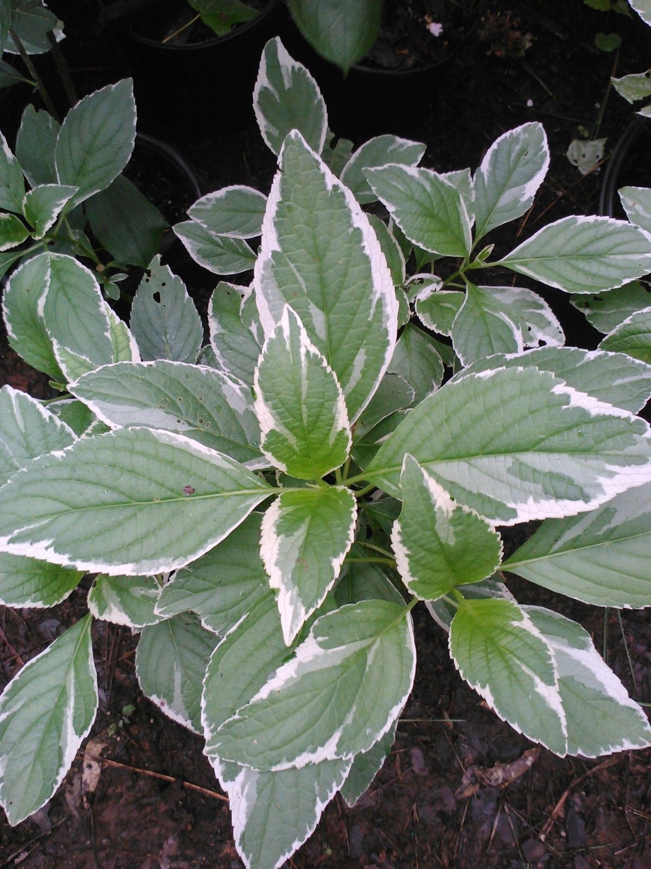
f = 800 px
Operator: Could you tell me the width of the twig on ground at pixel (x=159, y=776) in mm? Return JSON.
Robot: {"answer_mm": 3}
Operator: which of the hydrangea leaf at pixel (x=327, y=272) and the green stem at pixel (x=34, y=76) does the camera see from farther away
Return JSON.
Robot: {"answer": "green stem"}
